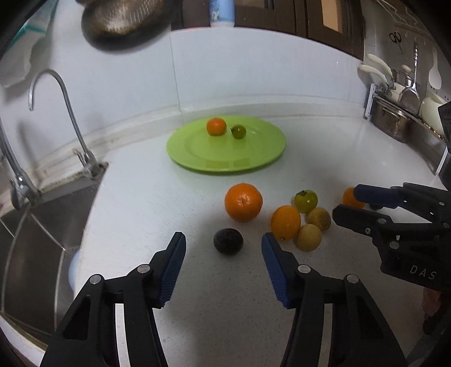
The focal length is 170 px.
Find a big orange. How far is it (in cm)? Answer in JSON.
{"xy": [243, 201], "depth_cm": 17.2}
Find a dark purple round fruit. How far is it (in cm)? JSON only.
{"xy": [227, 241], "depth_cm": 15.3}
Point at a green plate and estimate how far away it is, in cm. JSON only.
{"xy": [198, 150], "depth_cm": 30.1}
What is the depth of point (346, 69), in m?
0.36
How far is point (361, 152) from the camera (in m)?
0.30
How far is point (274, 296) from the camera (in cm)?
12.9
